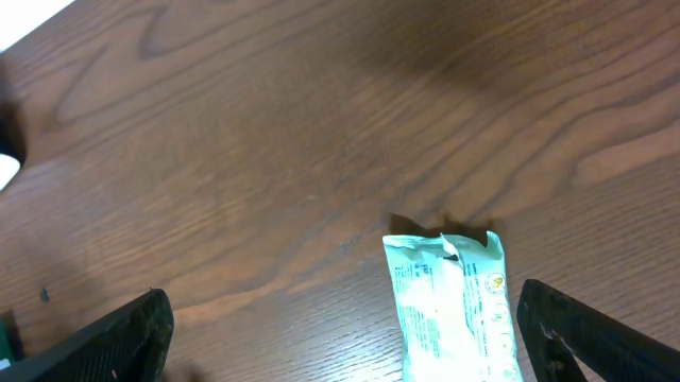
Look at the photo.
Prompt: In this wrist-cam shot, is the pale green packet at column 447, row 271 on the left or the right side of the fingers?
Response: right

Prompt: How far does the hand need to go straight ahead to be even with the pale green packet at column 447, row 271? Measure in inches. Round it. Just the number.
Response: 4

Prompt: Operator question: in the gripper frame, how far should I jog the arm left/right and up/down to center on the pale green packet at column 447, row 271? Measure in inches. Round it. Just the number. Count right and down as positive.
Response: (3, 3)

